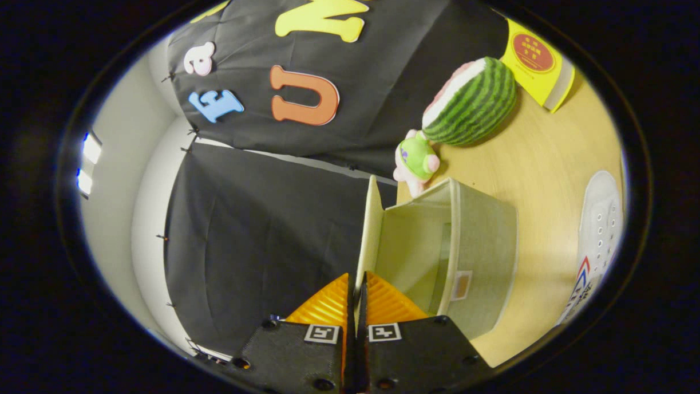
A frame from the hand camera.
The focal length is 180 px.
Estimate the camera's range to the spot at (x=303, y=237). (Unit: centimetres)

Roughly 96.7 centimetres from the viewpoint.

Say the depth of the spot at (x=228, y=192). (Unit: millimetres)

That's 922 millimetres.

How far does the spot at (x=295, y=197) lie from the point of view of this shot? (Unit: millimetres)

Roughly 1004 millimetres from the viewpoint.

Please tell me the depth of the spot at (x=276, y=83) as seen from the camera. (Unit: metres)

Looks like 0.510 metres.

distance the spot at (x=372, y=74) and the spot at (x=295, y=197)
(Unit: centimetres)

The distance is about 80.1 centimetres.

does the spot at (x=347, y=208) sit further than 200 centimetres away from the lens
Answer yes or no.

No

